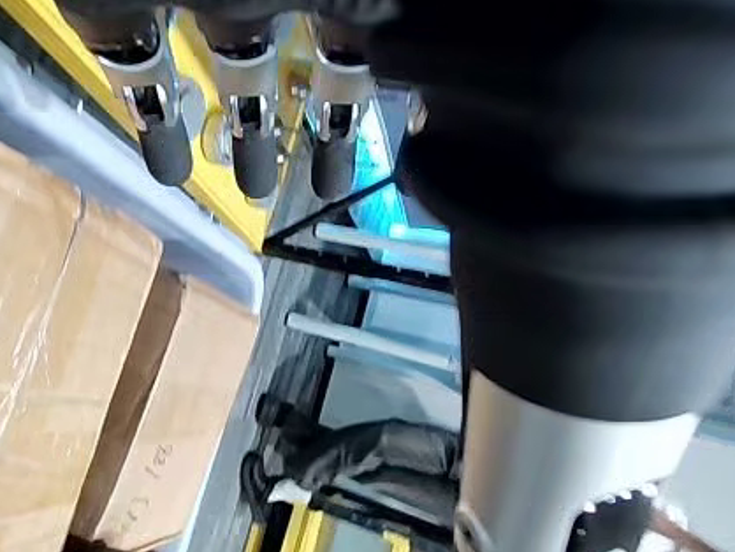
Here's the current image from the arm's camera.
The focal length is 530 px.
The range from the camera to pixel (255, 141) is 0.166 m.
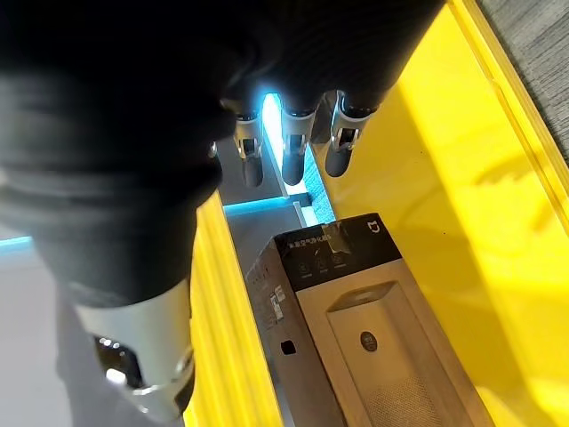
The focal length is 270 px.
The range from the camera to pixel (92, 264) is 0.064 m.
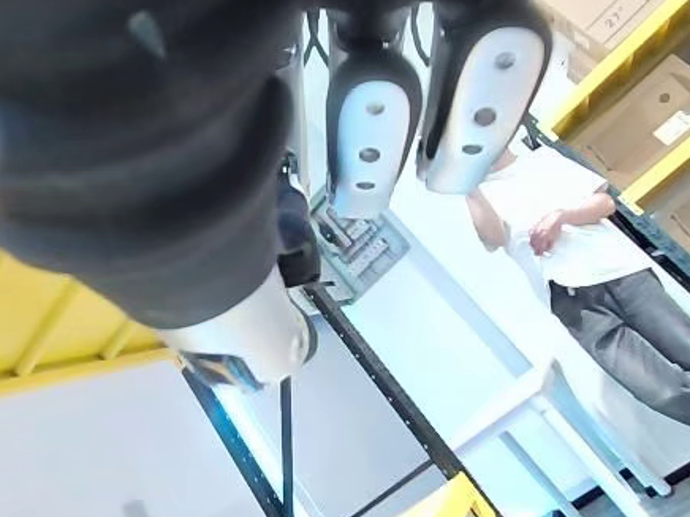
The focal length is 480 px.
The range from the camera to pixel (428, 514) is 0.749 m.
